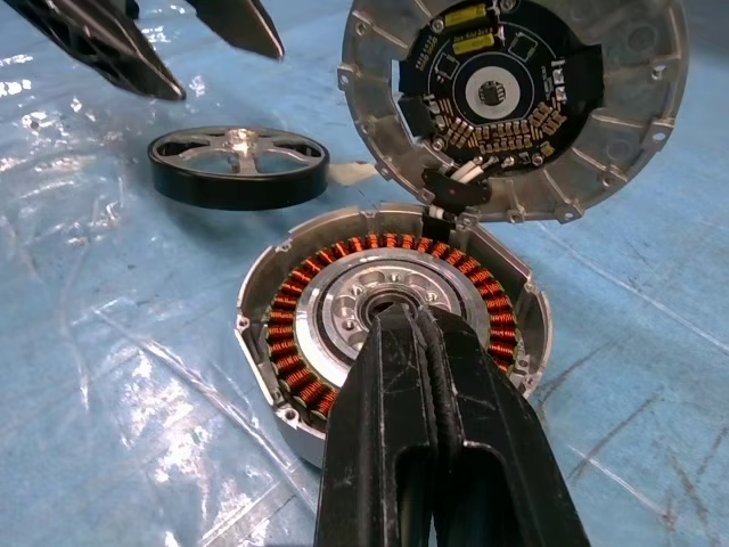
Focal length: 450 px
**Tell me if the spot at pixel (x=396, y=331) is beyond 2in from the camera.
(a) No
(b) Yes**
(b) Yes

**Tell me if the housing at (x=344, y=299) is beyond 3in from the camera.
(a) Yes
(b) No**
(a) Yes

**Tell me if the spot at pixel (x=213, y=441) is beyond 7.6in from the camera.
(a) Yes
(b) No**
(b) No

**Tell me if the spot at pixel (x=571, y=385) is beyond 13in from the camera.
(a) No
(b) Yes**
(a) No

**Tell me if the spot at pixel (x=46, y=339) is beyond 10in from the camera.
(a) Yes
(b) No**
(b) No

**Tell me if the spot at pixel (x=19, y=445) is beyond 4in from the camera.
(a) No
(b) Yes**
(b) Yes

